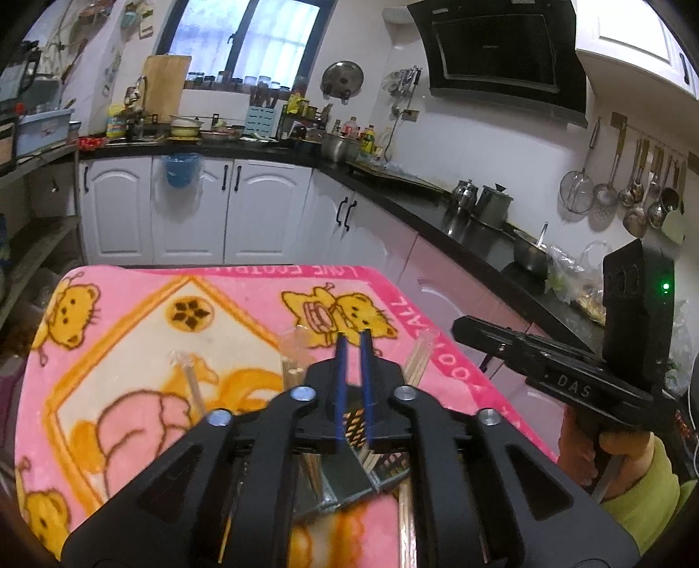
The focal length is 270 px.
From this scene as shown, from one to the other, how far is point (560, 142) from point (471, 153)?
476 millimetres

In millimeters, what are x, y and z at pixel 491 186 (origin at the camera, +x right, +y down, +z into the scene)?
(639, -412, 1044)

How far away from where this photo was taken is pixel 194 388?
0.438 feet

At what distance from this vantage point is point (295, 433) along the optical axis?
0.208 feet

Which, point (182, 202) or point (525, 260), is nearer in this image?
point (525, 260)

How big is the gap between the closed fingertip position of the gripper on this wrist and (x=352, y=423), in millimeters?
140

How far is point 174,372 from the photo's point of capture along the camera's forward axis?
0.971 ft

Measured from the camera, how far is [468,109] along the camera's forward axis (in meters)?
1.09

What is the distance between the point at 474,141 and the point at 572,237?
661mm

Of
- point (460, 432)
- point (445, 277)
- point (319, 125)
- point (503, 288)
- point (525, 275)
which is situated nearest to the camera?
point (460, 432)

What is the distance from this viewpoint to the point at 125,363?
269mm

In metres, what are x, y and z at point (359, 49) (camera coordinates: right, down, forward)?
(0.075, -1.653, 1.422)

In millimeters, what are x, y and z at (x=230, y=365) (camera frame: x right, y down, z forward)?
(-170, 125, 346)

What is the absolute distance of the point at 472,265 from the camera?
0.55 metres

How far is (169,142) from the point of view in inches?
36.45

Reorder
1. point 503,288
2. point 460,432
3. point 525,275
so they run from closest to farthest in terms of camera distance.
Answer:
1. point 460,432
2. point 503,288
3. point 525,275

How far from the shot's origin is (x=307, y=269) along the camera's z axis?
2.100 feet

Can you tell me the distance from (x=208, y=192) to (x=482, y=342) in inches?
51.52

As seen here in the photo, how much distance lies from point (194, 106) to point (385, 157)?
1.27 metres

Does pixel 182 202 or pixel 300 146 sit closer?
pixel 182 202

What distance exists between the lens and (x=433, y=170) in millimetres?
1324

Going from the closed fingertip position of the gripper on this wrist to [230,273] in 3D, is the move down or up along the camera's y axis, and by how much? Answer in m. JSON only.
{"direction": "up", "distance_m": 0.045}

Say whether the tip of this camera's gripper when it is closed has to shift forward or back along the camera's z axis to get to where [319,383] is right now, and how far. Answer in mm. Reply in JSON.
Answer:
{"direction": "back", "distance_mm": 46}

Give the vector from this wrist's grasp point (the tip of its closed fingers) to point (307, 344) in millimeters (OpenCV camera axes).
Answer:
(-68, 74, 295)

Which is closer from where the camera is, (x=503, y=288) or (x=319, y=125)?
(x=503, y=288)

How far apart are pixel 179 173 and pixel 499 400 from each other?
133.4 centimetres

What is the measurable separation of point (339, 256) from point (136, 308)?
0.82 meters
